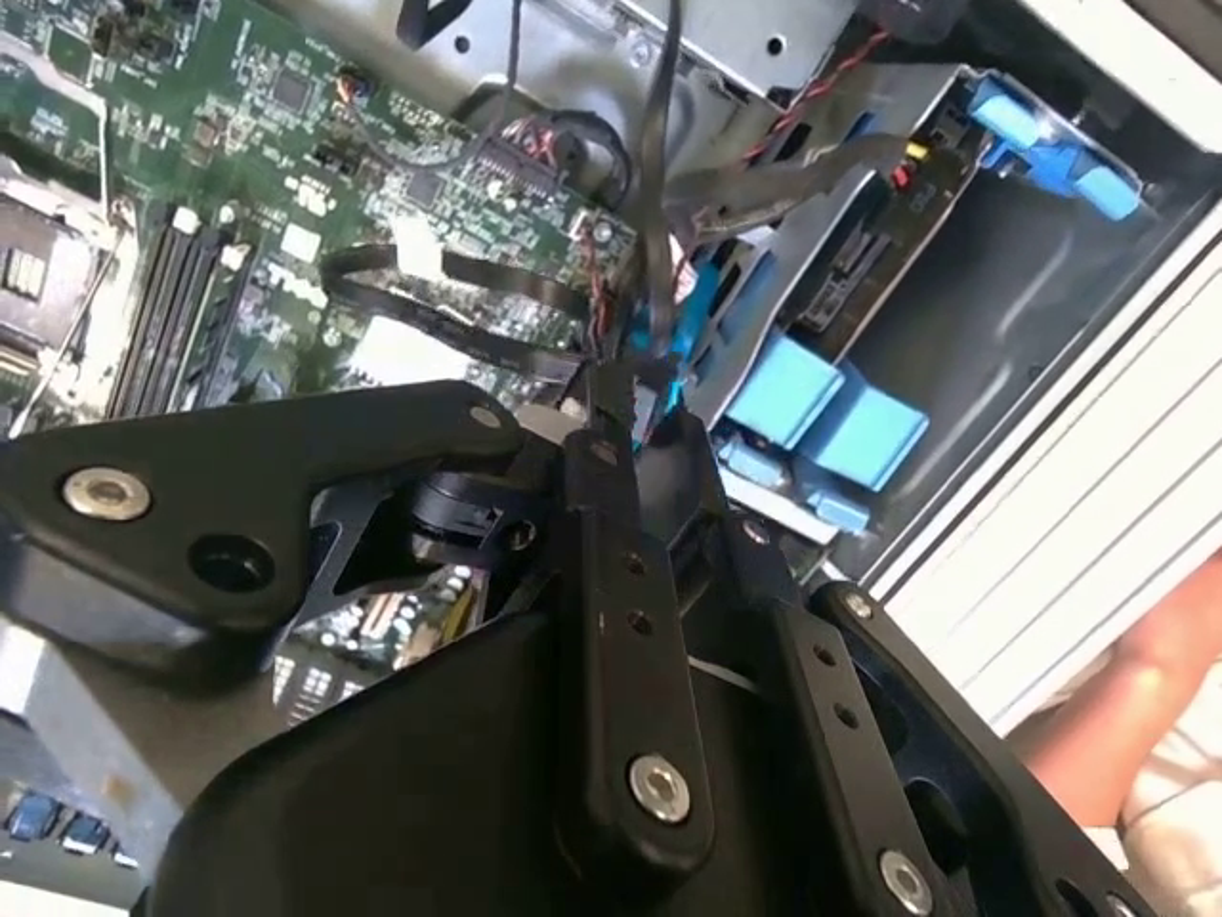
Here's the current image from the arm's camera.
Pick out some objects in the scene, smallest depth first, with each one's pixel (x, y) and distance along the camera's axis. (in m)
- blue plastic drive latch: [1053, 157], 0.189 m
- blue plastic drive latch: [787, 388], 0.203 m
- blue plastic drive latch: [743, 459], 0.209 m
- blue plastic drive latch: [863, 434], 0.211 m
- black flat cable: [653, 230], 0.217 m
- green circuit board: [230, 113], 0.288 m
- black memory slot: [180, 264], 0.300 m
- black memory slot: [212, 341], 0.319 m

